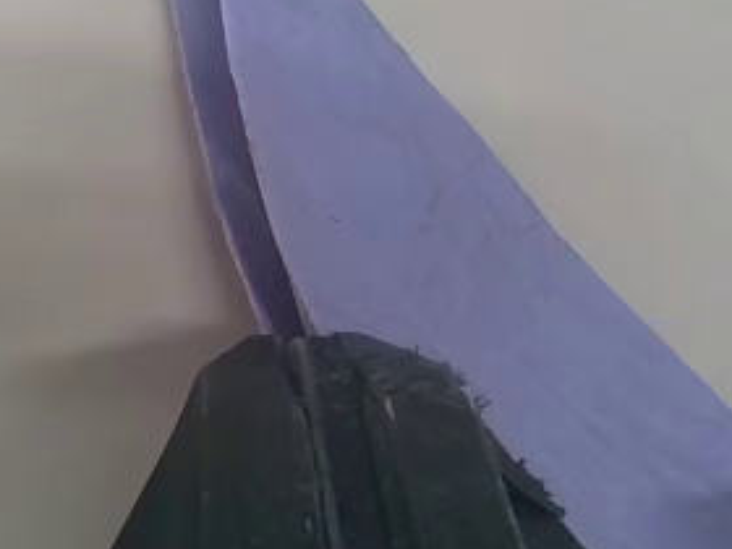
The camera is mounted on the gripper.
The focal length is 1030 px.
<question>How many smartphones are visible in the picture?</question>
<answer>None</answer>
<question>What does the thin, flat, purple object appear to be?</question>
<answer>A folded sheet, apparently paper</answer>
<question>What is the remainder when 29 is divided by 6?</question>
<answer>The remainder when 29 is divided by 6 is 5.</answer>
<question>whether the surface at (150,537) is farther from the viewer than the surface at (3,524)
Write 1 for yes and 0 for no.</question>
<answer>0</answer>
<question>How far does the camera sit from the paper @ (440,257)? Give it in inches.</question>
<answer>4.6 inches from the camera.</answer>
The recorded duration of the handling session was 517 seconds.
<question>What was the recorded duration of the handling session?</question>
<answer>517 seconds</answer>
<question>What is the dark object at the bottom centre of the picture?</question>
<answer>A gripper</answer>
